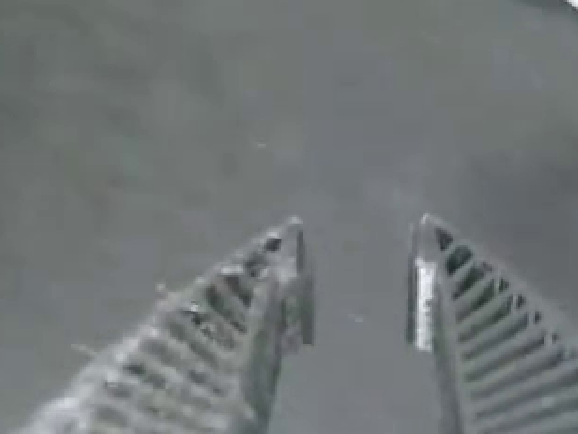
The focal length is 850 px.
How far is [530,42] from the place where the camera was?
0.19 meters

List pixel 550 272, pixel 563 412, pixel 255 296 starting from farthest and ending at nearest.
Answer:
1. pixel 550 272
2. pixel 255 296
3. pixel 563 412

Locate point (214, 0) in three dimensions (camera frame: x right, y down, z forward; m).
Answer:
(-0.017, -0.049, 0.193)

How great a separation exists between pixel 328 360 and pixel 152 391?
0.10m

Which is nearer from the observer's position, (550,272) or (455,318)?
(455,318)

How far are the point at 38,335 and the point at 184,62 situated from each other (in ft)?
0.22

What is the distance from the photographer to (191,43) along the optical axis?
0.633 ft

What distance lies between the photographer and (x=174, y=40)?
0.633 feet

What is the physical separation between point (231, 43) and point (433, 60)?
0.153 ft

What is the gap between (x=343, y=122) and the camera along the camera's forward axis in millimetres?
193

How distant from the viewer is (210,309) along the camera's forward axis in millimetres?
109

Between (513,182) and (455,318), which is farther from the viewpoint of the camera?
(513,182)

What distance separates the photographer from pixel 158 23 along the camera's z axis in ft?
0.63

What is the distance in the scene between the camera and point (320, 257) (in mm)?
193

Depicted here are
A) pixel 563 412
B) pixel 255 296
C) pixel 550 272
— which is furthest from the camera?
pixel 550 272

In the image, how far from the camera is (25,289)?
0.639 feet

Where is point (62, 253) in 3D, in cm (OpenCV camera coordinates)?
(-4.9, 0.8, 19.4)

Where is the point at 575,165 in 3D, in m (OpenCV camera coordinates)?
(0.067, -0.012, 0.193)

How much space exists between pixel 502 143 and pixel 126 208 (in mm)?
86

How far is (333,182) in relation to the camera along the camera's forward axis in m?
0.19

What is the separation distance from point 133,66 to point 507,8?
87 mm

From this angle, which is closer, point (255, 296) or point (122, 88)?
point (255, 296)
